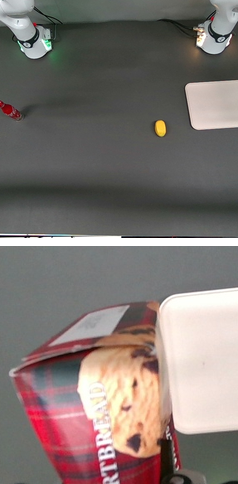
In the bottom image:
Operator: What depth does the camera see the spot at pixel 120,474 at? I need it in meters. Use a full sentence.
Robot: The spot at pixel 120,474 sits 0.084 meters from the camera.
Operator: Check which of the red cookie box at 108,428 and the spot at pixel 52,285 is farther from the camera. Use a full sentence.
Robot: Between the red cookie box at 108,428 and the spot at pixel 52,285, the object deeper in the scene is the spot at pixel 52,285.
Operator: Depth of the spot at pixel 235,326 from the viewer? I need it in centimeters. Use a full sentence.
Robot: Looking through the camera, the spot at pixel 235,326 is about 51.7 centimeters away.
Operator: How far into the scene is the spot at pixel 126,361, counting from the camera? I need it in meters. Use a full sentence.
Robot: The spot at pixel 126,361 lies at roughly 0.075 meters from the camera.
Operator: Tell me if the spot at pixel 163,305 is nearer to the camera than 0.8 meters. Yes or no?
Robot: Yes
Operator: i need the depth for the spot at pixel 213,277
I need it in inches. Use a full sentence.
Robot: Along the camera's viewing axis, the spot at pixel 213,277 is 19.3 inches out.
